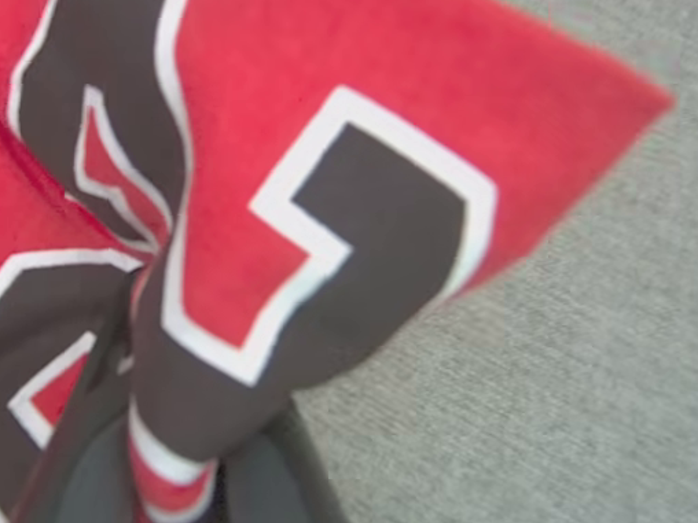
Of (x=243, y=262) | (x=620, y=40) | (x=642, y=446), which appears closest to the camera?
(x=243, y=262)

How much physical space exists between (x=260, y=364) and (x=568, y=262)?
0.131 metres

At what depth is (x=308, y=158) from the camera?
0.063 m

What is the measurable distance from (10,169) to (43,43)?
2.3cm

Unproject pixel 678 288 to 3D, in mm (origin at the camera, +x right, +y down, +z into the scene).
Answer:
(74, 6, 184)

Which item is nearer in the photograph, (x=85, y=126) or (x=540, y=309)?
(x=85, y=126)

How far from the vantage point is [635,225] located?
0.188m

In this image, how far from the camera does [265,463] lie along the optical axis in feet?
0.230

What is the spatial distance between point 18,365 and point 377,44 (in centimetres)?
6.6

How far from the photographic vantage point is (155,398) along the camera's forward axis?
64 millimetres

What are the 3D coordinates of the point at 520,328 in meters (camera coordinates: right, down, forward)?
(0.037, 0.015, 0.174)

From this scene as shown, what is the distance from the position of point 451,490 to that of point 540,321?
4.4 centimetres

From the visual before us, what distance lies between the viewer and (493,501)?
0.161m

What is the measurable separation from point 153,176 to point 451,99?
3.6 cm

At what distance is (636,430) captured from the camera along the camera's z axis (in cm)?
17.2

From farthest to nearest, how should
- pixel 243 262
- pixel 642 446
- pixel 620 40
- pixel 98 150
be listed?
pixel 620 40
pixel 642 446
pixel 98 150
pixel 243 262

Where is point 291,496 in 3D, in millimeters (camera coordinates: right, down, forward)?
(-6, 23, 67)

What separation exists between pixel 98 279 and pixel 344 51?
0.171 ft

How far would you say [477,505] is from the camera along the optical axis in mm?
161

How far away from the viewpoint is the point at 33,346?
0.092 meters

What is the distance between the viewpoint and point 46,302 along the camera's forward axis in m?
0.092

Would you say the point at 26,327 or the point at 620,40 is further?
the point at 620,40
